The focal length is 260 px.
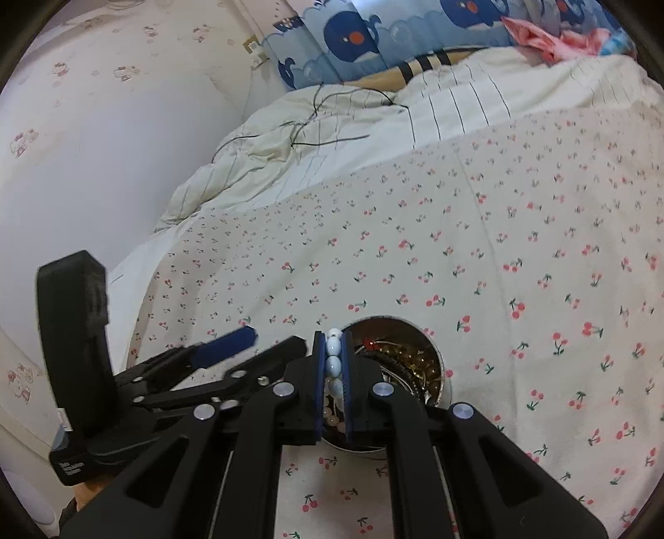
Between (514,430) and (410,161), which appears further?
(410,161)

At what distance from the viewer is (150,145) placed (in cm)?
67.2

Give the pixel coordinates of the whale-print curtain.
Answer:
(356, 37)

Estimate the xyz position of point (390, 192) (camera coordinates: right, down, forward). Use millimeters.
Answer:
(84, -126, 353)

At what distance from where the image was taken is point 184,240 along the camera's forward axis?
47.8 centimetres

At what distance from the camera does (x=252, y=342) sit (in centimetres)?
19.8

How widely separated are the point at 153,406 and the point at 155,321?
35.9cm

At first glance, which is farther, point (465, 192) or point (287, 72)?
point (287, 72)

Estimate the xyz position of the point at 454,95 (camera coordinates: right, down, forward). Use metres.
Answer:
(0.268, -0.406, 0.410)

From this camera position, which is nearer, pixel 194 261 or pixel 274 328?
pixel 274 328

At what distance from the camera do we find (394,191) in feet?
1.141

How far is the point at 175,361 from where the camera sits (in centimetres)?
14.7

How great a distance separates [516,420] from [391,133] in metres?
0.554

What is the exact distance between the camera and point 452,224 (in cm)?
25.5

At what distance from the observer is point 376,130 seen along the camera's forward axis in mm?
524

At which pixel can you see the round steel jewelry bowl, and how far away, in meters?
(436,353), 0.142 meters

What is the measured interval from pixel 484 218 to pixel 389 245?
0.114 metres

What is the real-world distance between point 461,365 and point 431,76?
83.7cm

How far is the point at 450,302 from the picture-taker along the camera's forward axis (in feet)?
0.663
